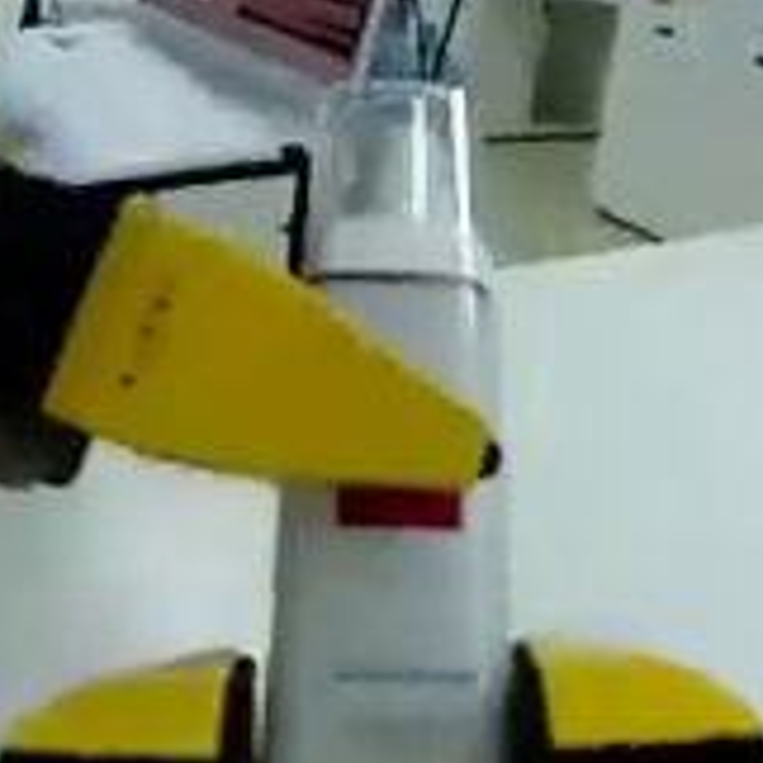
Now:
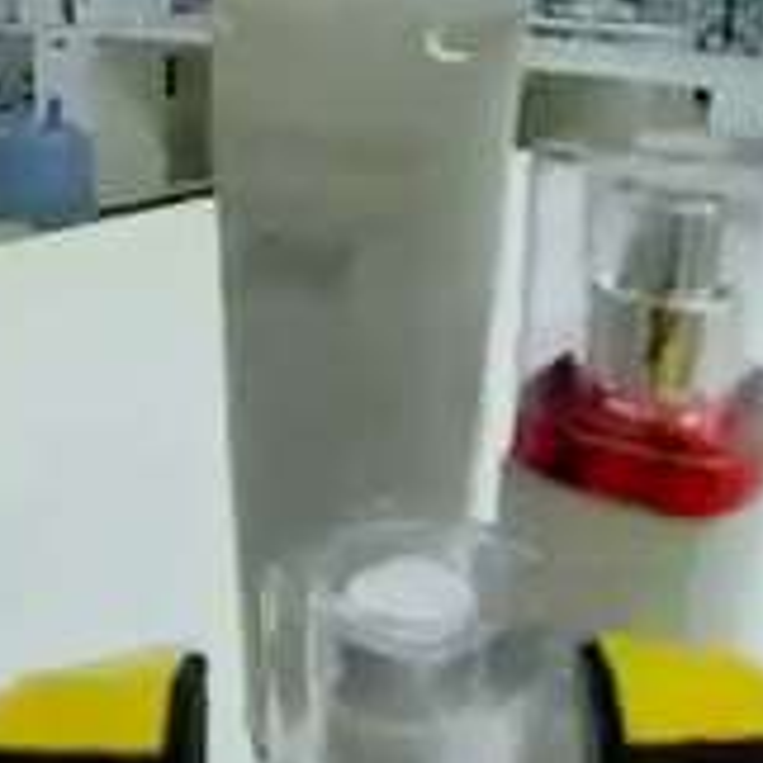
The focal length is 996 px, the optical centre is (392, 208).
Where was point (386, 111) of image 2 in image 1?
out of view
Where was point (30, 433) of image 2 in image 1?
[574, 530]
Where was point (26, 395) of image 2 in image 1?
[558, 481]
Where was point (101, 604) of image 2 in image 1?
hidden
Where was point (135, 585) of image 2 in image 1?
hidden
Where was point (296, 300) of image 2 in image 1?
out of view
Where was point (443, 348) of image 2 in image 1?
out of view
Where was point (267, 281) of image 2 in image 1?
out of view
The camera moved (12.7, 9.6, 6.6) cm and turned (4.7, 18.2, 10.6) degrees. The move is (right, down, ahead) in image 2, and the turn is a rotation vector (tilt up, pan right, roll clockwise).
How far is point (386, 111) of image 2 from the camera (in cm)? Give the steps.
Match in image 1: out of view, so can't triangulate
Estimated depth ≈ 14.9 cm
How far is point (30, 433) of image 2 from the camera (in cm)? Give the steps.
Match in image 1: (574, 530)
Lens distortion: too large to triangulate
Estimated depth ≈ 39.7 cm
